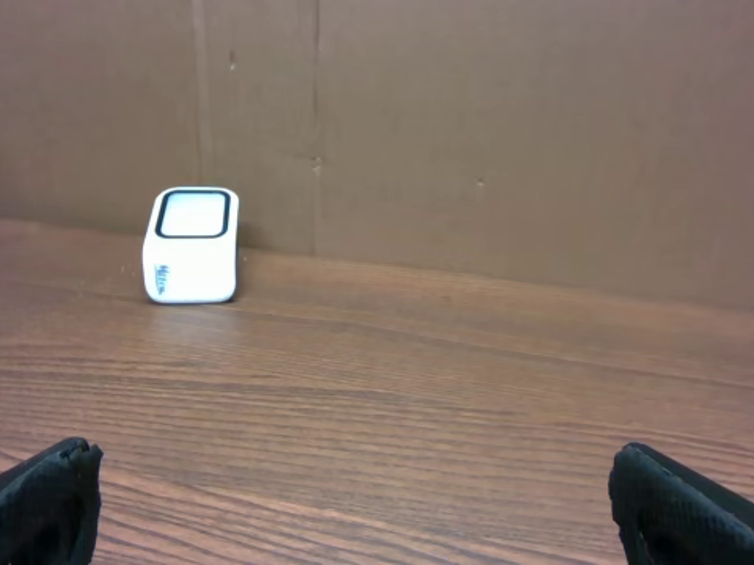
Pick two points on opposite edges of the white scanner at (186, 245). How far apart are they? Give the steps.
Real size: about 8.9 cm
Edges: (143, 245), (236, 245)
Size in the image = 236 - 143 = 93 px
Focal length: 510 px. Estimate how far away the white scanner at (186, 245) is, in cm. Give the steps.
Depth = focal length * real size / size in the image = 510 * 8.9 / 93 = 48.8 cm
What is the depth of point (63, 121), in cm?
65.0
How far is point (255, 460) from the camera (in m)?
0.337
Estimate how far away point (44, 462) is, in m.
0.081
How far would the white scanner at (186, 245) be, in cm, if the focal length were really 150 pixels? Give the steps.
Depth = focal length * real size / size in the image = 150 * 8.9 / 93 = 14.4 cm
